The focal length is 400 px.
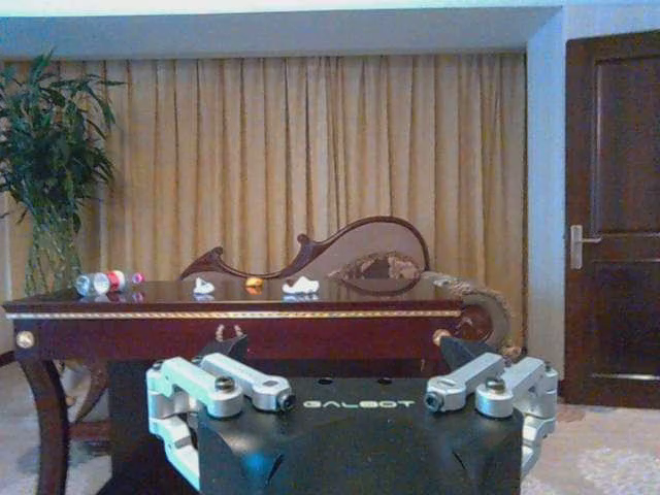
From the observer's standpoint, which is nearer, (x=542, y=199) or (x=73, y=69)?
(x=542, y=199)

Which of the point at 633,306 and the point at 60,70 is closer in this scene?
the point at 633,306

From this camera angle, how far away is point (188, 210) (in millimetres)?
3182

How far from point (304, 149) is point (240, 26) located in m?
0.94

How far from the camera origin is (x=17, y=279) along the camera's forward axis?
316.6 cm

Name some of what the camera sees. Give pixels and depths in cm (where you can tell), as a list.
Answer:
- bottle (99, 282): 114.3 cm
- scrap (301, 286)

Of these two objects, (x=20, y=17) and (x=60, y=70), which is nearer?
(x=20, y=17)

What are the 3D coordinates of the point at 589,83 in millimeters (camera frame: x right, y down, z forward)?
(1429, -910, 2171)

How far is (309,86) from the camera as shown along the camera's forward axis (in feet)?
10.17

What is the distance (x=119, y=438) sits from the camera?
1.44 metres

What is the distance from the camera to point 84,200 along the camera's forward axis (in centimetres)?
317.0

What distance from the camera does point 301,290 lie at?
1.12 metres

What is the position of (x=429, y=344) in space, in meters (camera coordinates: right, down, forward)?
(0.263, 0.240, 1.023)

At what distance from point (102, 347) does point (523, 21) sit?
2.85 metres

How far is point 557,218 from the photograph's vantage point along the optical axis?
2354 mm

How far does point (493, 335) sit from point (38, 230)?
2661 millimetres

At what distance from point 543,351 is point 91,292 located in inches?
98.07

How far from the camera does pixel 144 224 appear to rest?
3.19 meters
